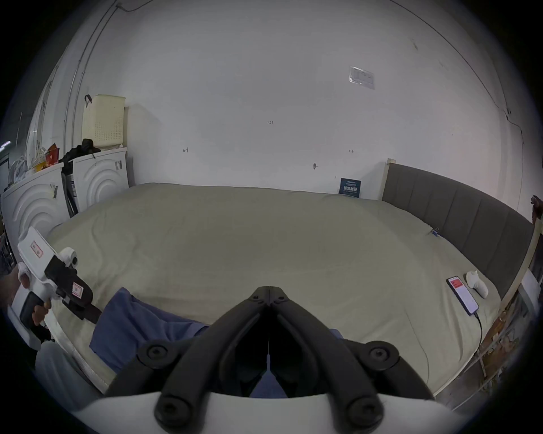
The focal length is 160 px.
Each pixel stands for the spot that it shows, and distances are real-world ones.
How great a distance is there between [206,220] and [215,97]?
37.48 inches

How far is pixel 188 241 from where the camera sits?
424 millimetres

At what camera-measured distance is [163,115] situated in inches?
36.70

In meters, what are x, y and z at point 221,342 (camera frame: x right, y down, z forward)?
(-0.020, 0.050, 0.050)

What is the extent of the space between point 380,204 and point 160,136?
1746 millimetres

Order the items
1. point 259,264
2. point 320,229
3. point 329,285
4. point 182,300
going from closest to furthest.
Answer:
point 182,300 → point 329,285 → point 259,264 → point 320,229

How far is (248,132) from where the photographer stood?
101.4cm

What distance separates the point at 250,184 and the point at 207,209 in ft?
1.83

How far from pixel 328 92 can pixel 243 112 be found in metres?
0.63

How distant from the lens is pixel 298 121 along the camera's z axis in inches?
38.32

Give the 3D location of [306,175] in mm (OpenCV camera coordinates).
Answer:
(253, -308, 1128)

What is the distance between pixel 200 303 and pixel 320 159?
1124 millimetres

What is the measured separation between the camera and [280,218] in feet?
2.04

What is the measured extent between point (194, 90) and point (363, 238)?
1.42m

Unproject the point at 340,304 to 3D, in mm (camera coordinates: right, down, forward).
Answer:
(135, 170, 266)

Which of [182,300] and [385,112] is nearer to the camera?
[182,300]

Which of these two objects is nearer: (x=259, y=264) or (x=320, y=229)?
(x=259, y=264)

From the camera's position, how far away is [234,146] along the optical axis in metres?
1.05

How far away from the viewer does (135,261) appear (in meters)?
0.31

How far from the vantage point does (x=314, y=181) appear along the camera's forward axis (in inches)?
45.07

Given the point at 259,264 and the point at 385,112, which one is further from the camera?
the point at 385,112

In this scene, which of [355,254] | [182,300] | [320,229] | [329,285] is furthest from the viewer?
[320,229]

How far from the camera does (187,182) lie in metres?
1.16
